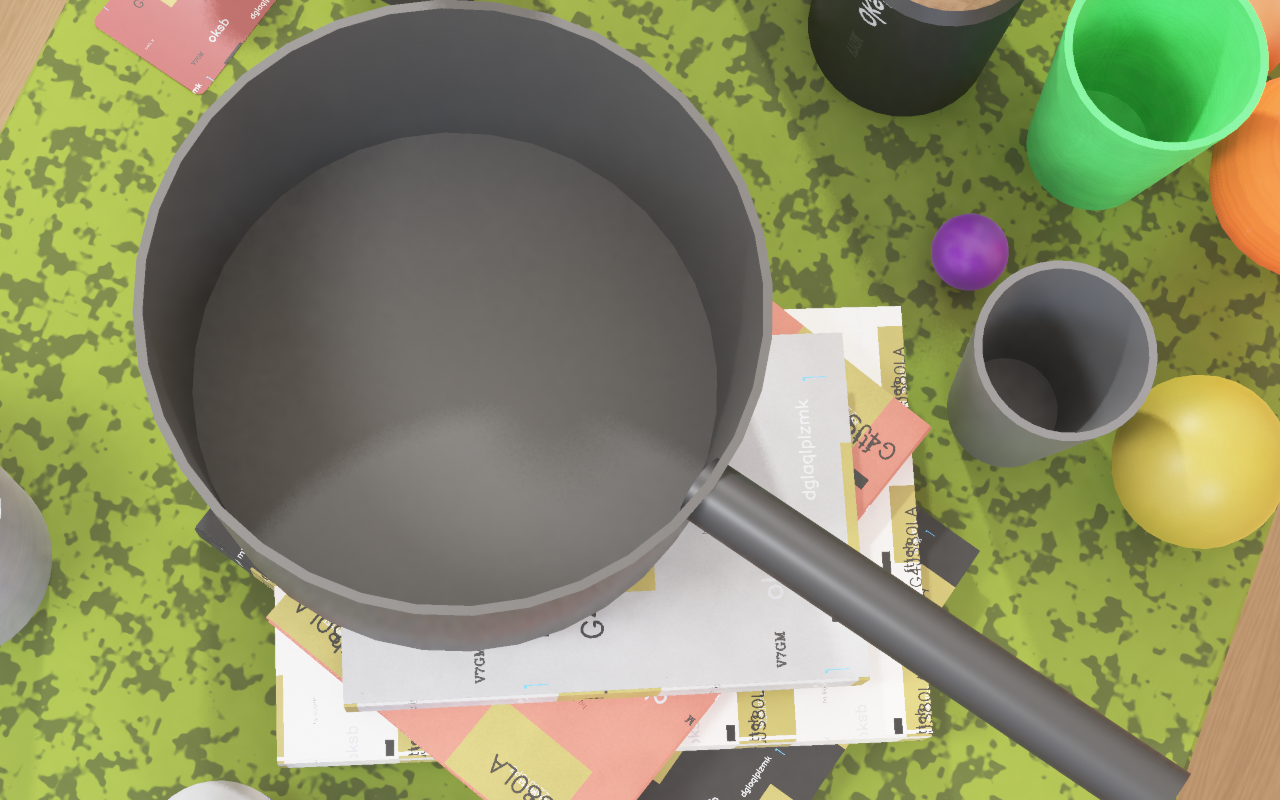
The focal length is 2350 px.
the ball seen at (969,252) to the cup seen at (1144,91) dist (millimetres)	105
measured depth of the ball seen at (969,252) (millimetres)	916
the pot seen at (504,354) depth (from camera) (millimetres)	846
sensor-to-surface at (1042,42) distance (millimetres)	970
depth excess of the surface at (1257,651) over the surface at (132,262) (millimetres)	670
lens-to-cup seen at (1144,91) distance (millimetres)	947
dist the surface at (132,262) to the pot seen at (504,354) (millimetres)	172
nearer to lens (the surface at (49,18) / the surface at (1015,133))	surface at (1015,133)
